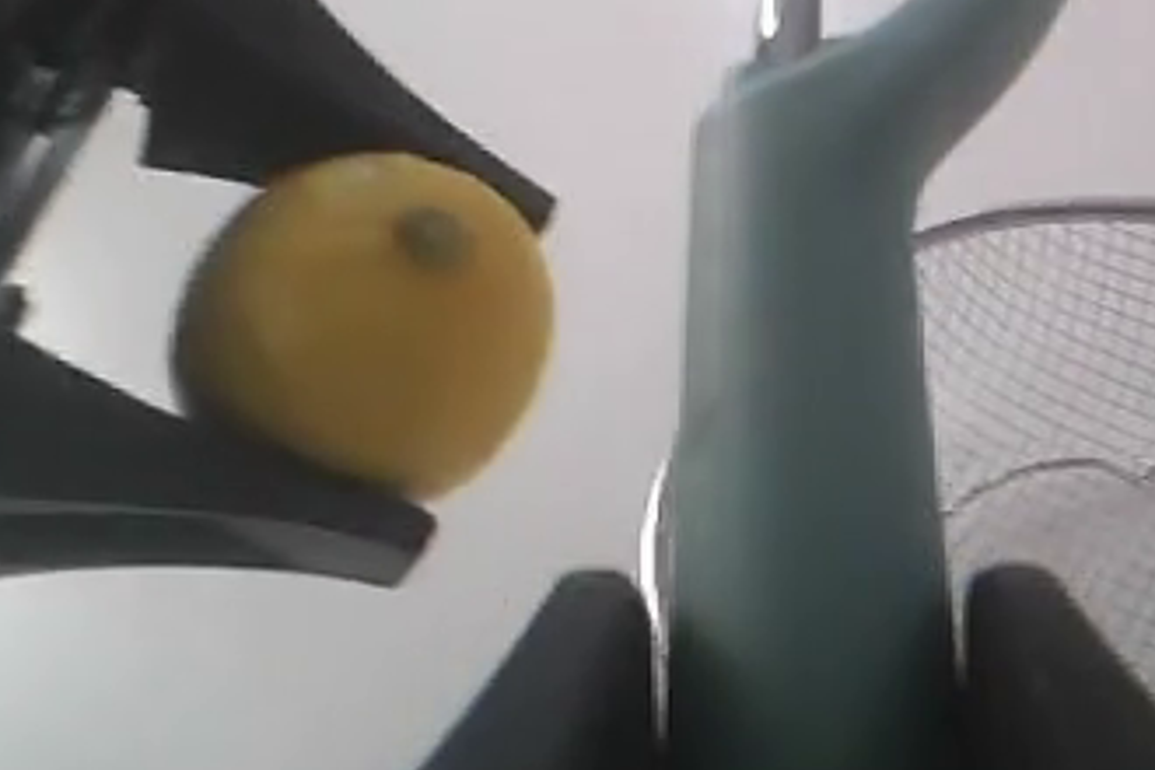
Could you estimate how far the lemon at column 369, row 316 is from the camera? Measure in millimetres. 271
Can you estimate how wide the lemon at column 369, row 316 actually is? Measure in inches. 2.3
